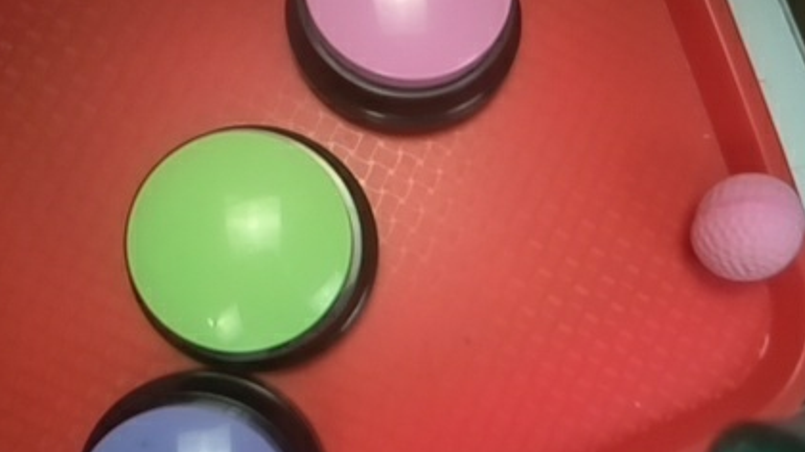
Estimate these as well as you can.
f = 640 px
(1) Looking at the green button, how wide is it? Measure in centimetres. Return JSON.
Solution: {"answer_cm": 7.4}
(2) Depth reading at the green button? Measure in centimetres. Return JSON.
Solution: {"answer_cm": 20.0}
